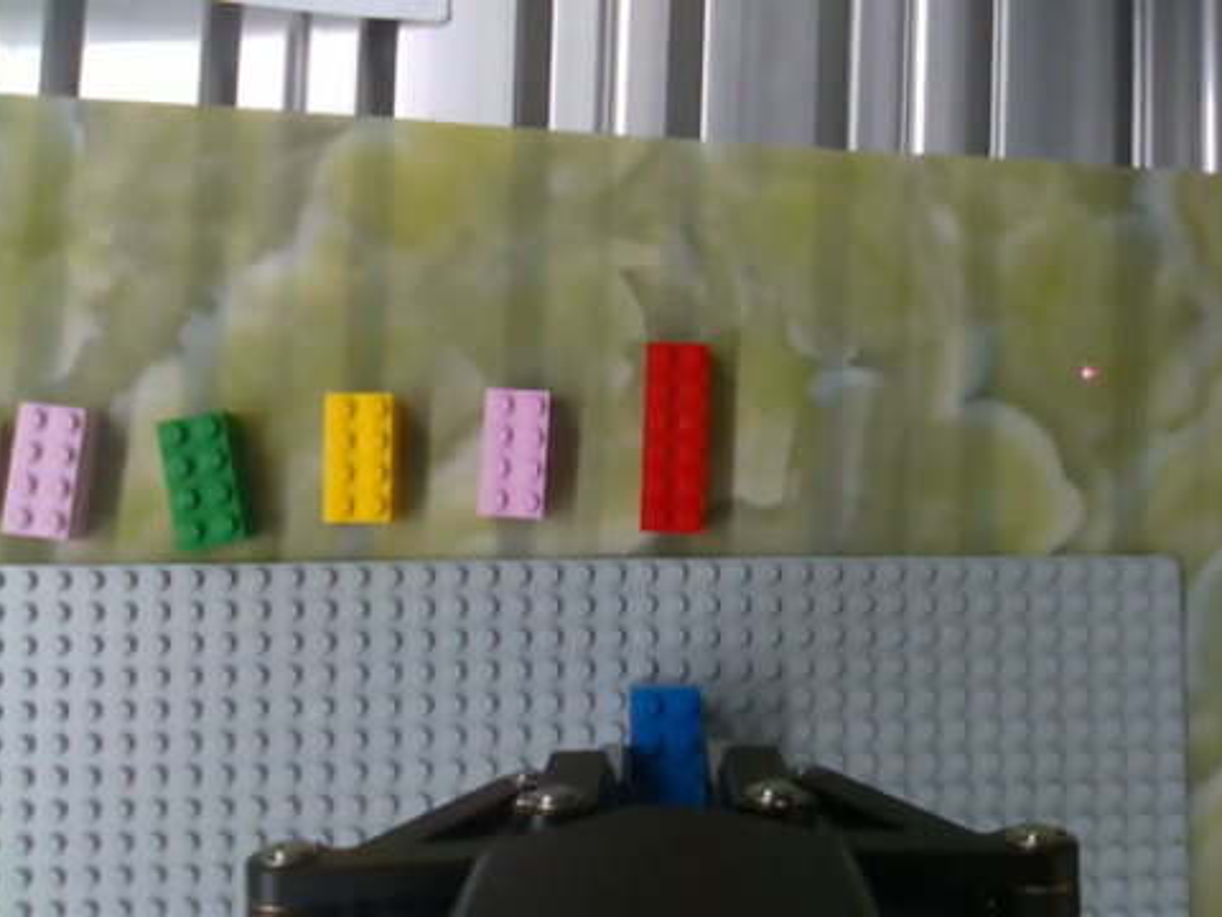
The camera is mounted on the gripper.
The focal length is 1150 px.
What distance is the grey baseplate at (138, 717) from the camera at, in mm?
282
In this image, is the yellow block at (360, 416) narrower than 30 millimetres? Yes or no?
Yes
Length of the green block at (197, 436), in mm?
31
